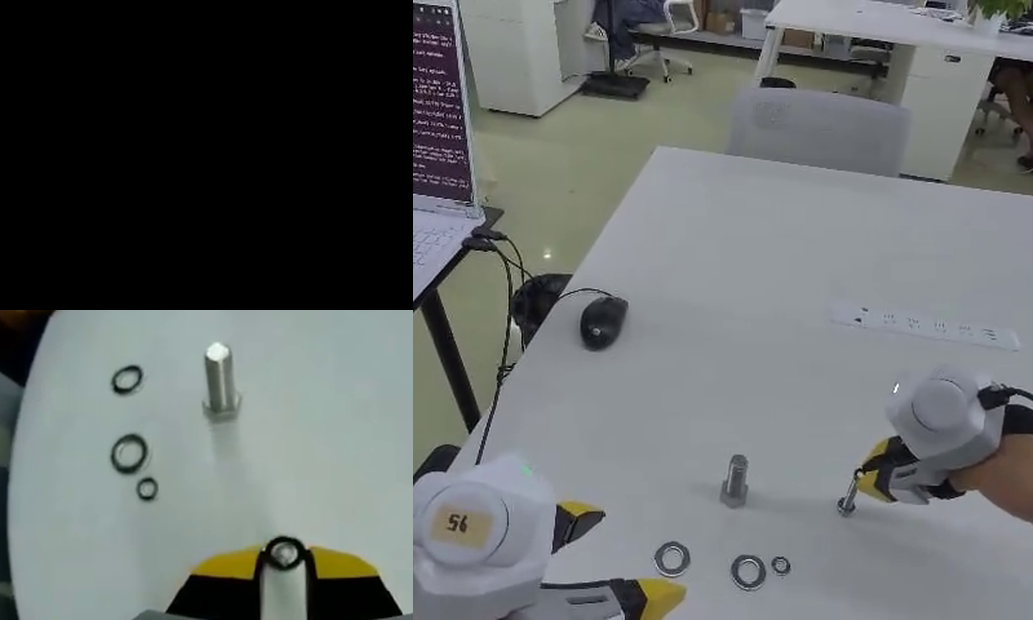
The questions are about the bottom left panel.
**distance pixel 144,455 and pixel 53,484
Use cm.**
9.4 cm

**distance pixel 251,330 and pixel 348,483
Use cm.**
18.6 cm

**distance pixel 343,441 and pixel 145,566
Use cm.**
18.4 cm

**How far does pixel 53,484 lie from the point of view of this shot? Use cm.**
22.7 cm

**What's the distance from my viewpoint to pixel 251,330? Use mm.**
269 mm

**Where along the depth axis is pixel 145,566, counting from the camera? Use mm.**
193 mm

